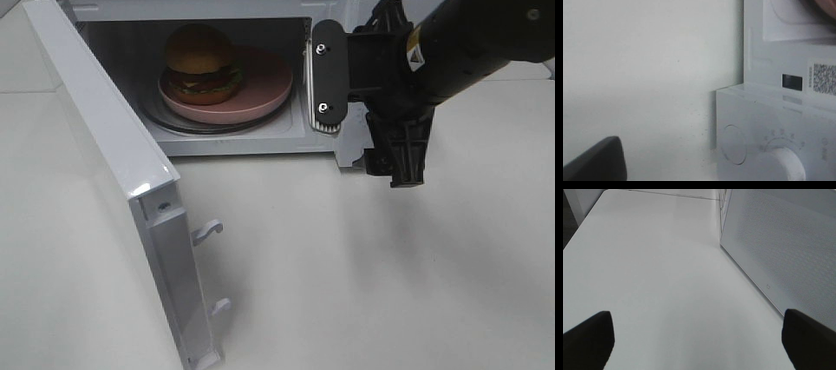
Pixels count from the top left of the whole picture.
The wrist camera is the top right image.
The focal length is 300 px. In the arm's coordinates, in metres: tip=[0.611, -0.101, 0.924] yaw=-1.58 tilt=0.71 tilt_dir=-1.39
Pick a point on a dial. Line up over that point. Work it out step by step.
Dial: at (780, 172)
Going straight down, the gripper lands at: (595, 77)
Gap right in the image ≈ 0.077 m
Gap up in the image ≈ -0.054 m
Image right, in the arm's axes = (cos(yaw), sin(yaw)) = (cos(-1.58), sin(-1.58)) = (-0.009, -1.000)
Image up, in the arm's axes = (-sin(yaw), cos(yaw)) = (1.000, -0.009)
Move = gap right * image right + gap up * image up = 0.077 * (-0.009, -1.000) + (-0.054) * (1.000, -0.009) = (-0.055, -0.077) m
New position = tip + move = (0.611, -0.101) + (-0.055, -0.077) = (0.556, -0.178) m
Distance to move = sqrt((-0.055)^2 + (-0.077)^2) = 0.095 m
Lined up to begin with (within 0.02 m)? 0.095 >= 0.02, so no
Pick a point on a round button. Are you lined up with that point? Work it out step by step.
Round button: at (732, 143)
Going straight down, the gripper lands at: (595, 77)
Gap right in the image ≈ 0.083 m
Gap up in the image ≈ -0.055 m
Image right, in the arm's axes = (cos(yaw), sin(yaw)) = (cos(-1.58), sin(-1.58)) = (-0.009, -1.000)
Image up, in the arm's axes = (-sin(yaw), cos(yaw)) = (1.000, -0.009)
Move = gap right * image right + gap up * image up = 0.083 * (-0.009, -1.000) + (-0.055) * (1.000, -0.009) = (-0.056, -0.083) m
New position = tip + move = (0.611, -0.101) + (-0.056, -0.083) = (0.555, -0.184) m
Distance to move = sqrt((-0.056)^2 + (-0.083)^2) = 0.100 m
Lined up (within 0.02 m)? 0.100 >= 0.02, so no
